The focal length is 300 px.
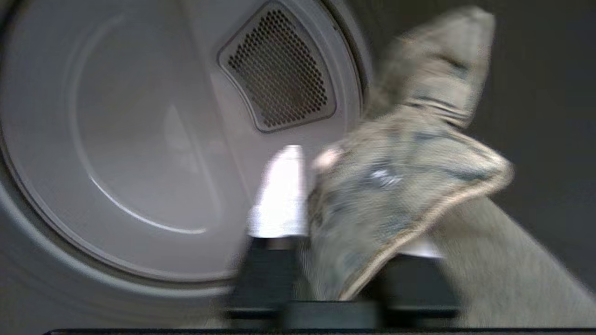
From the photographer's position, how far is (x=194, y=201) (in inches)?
22.10

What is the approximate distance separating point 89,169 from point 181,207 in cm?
16.6

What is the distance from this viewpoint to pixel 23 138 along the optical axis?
1.545 feet

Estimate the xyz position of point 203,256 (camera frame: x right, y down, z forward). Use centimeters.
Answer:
(-17.4, 16.1, 54.9)

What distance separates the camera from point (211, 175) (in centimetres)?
56.3

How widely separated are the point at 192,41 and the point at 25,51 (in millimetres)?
245

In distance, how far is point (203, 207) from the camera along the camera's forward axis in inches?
22.26

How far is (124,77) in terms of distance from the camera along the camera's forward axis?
518 millimetres

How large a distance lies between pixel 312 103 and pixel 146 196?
35.0 centimetres

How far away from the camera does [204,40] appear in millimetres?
538

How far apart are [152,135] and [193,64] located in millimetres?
147

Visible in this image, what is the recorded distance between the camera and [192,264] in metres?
0.54

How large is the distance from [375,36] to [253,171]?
1.069 feet

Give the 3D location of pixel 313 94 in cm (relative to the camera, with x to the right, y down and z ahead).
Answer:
(2.9, -14.1, 57.9)

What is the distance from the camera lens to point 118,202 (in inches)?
20.89

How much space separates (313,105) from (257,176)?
174 millimetres

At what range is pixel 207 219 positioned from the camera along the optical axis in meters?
0.57

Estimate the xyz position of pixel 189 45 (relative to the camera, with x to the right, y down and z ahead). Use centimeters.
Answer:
(-19.4, -21.9, 53.5)
